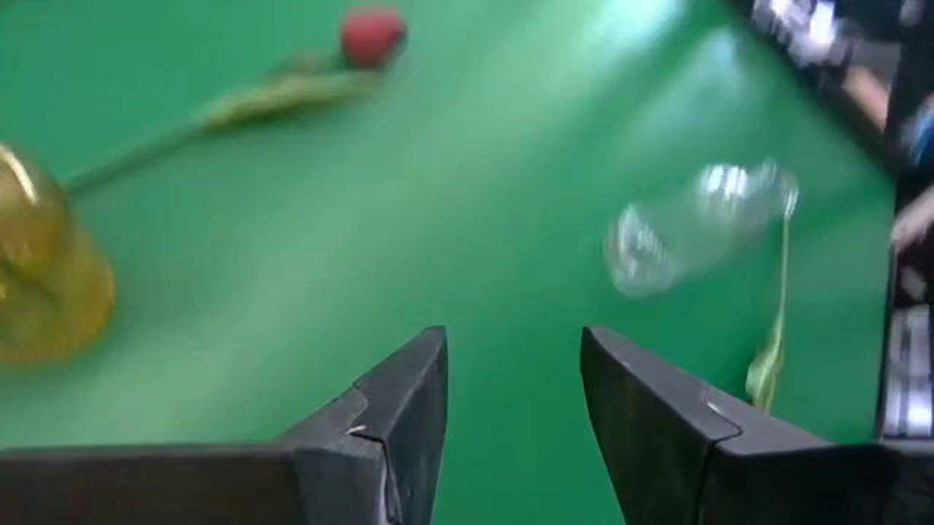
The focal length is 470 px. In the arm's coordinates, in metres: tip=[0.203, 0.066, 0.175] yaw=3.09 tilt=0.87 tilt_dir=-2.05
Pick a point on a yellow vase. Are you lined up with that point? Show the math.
Yellow vase: pixel (44, 277)
Going straight down, the gripper lands at: (347, 422)
Error right in the picture ≈ -0.130 m
Error up in the picture ≈ 0.041 m
Picture right, in the arm's axes = (cos(yaw), sin(yaw)) = (cos(3.09), sin(3.09)) = (-0.999, 0.052)
Picture up, in the arm's axes = (-sin(yaw), cos(yaw)) = (-0.052, -0.999)
Move = error right × picture right + error up × picture up = -0.130 × (-0.999, 0.052) + 0.041 × (-0.052, -0.999) = (0.128, -0.048) m
Goal = tip + move = (0.203, 0.066) + (0.128, -0.048) = (0.331, 0.018) m
Distance to move = √(0.128² + (-0.048)²) = 0.137 m
Lined up (within 0.02 m)? 0.137 ≥ 0.02, so no
